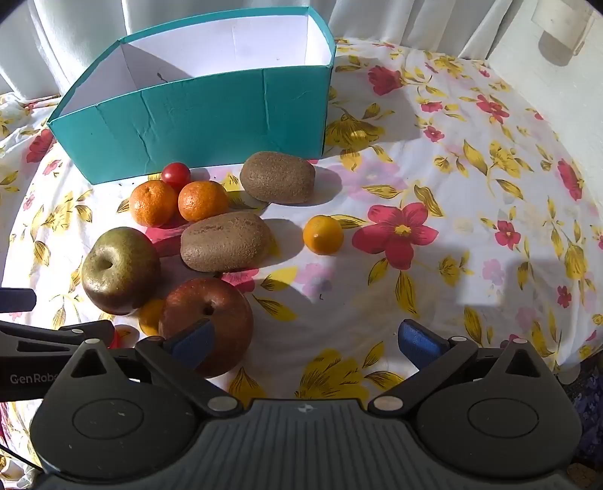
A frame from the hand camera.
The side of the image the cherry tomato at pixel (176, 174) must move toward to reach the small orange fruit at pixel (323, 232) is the right.
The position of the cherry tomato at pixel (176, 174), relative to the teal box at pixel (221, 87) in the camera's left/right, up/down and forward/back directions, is 0.056 metres left, 0.055 metres down and 0.055 metres forward.
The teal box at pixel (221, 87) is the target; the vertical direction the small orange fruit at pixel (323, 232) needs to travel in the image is up.
